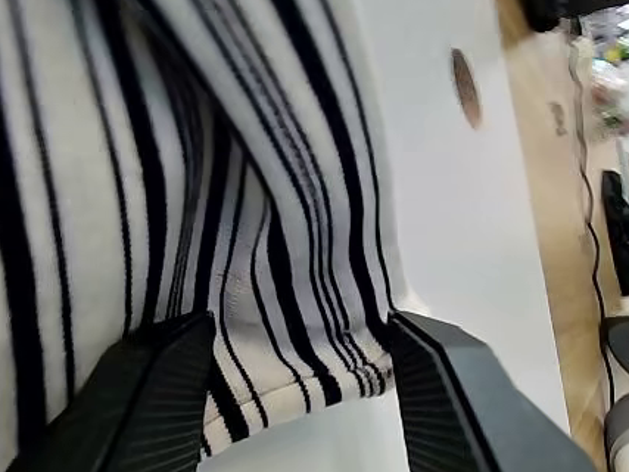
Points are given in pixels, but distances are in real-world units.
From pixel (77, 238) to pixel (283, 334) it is 5.2 cm.
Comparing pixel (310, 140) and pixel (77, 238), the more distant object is pixel (310, 140).
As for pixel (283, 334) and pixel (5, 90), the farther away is pixel (283, 334).
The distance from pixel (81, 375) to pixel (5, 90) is 4.6 cm.
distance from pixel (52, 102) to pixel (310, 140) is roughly 4.7 cm
